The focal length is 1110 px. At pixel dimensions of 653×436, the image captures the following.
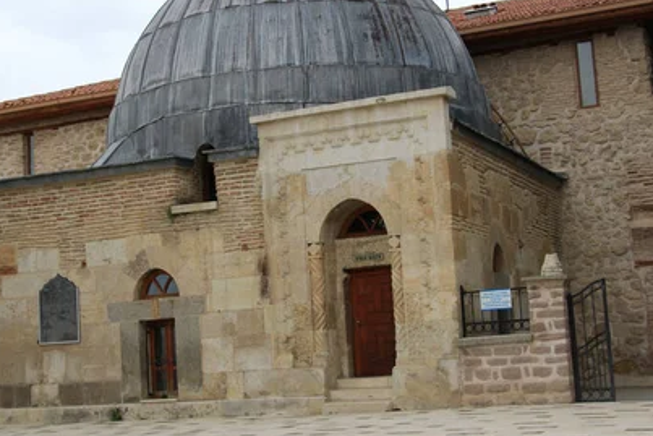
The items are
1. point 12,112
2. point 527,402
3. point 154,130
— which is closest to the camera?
point 527,402

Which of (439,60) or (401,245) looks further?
(439,60)

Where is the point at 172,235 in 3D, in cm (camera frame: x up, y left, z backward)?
(-27, 229, -1637)

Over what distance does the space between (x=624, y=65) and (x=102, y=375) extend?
10626 mm

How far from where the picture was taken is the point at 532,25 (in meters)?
20.1

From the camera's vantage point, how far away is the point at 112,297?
16.6 m

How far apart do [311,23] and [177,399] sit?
6.43 meters

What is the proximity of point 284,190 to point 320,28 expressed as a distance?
11.5 ft

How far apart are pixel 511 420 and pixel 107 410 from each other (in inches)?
262

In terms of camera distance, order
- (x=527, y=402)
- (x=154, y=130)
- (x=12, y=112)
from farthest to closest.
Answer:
1. (x=12, y=112)
2. (x=154, y=130)
3. (x=527, y=402)

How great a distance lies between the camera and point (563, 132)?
20.3 metres

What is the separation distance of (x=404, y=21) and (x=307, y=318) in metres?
5.93

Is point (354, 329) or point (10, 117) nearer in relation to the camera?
point (354, 329)

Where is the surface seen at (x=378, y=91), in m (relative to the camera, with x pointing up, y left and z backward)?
(2.02, -0.83, -17.74)

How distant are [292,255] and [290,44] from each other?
4.00 metres

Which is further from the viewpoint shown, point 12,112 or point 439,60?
point 12,112

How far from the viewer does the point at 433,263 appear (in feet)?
48.6

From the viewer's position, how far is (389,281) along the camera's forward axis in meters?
15.9

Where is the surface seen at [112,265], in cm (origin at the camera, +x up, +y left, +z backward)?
(-71, 324, -1668)

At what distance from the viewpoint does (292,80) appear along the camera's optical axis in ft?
57.8

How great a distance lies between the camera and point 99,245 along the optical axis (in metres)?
16.8

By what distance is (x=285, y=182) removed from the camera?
15819 mm

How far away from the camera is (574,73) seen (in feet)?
66.7
